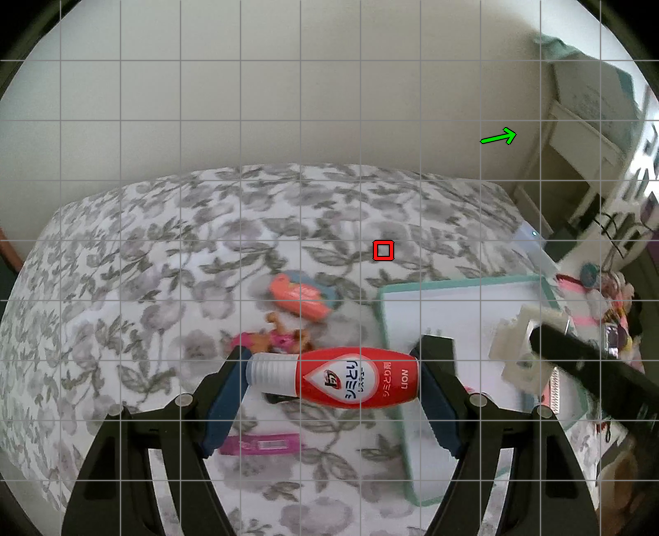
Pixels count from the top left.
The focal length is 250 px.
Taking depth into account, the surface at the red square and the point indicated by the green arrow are 47.8 centimetres apart.
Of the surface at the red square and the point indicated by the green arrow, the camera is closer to the surface at the red square.
